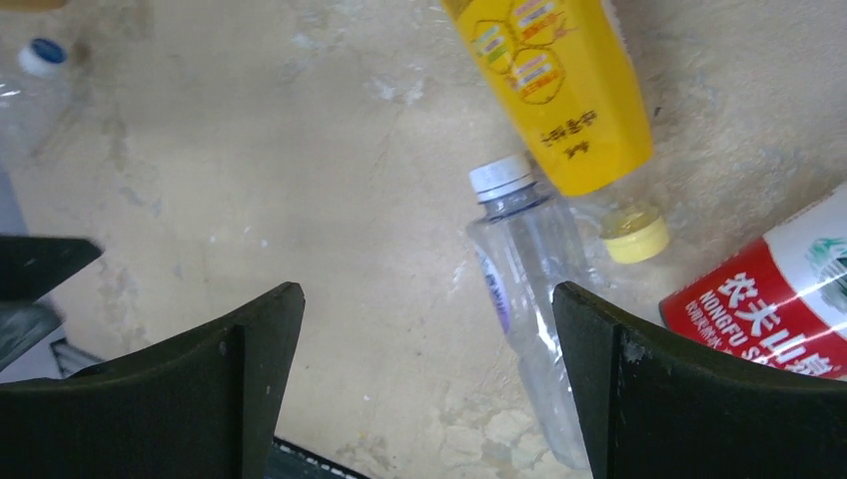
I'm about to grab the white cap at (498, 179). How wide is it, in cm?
1.8 cm
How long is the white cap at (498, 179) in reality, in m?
0.031 m
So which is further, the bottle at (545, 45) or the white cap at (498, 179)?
The white cap
